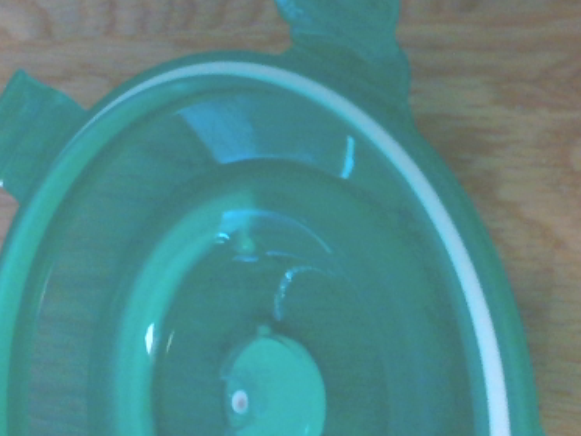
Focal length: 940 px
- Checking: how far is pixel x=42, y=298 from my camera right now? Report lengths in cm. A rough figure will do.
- That's 27 centimeters.
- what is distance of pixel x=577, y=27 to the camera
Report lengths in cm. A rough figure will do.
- Its depth is about 20 centimeters.
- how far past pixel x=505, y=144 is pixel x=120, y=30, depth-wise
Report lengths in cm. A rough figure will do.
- Roughly 7 centimeters.
